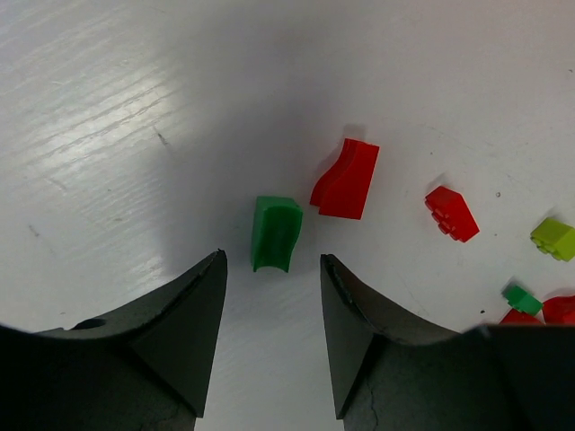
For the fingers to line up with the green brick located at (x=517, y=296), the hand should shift 13.6 cm right.
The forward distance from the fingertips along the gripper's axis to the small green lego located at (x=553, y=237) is 2.9 cm.
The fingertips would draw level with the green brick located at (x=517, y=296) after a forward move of 1.1 cm.
